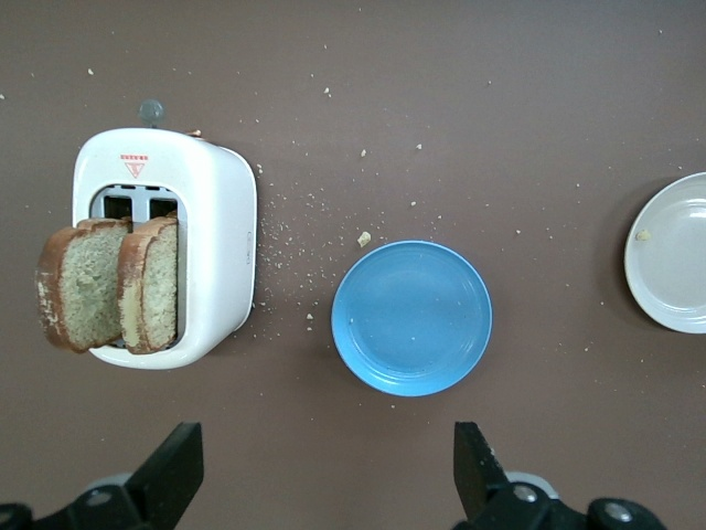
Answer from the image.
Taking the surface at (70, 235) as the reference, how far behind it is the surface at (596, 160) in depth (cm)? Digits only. 19.6
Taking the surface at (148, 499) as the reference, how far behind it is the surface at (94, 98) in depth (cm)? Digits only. 40.1
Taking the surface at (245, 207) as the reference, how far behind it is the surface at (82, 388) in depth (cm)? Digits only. 10.2
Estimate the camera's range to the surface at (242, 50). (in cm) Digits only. 50.6
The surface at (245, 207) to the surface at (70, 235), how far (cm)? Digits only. 17.9
